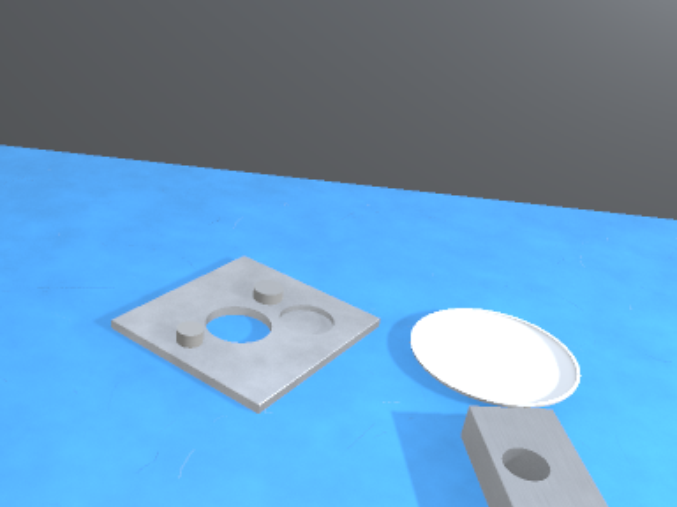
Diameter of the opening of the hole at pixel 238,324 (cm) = 5.5 centimeters
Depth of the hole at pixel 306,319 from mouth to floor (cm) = 0.5 centimeters
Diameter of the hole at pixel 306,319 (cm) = 4.7 centimeters
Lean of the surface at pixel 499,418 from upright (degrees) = 90 degrees
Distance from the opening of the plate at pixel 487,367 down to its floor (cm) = 0.7 centimeters
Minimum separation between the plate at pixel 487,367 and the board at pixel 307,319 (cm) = 2.9 centimeters
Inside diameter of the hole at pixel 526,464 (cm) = 3.0 centimeters
